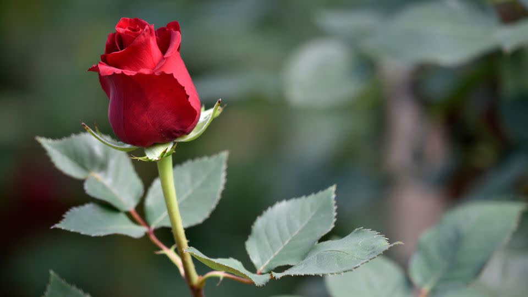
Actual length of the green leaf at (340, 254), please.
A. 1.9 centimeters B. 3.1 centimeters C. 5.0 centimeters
C

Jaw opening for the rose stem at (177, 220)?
0.4 centimeters

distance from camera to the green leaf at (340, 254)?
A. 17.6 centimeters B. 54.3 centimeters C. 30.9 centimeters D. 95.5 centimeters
C

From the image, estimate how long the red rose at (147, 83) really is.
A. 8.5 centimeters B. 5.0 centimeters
B

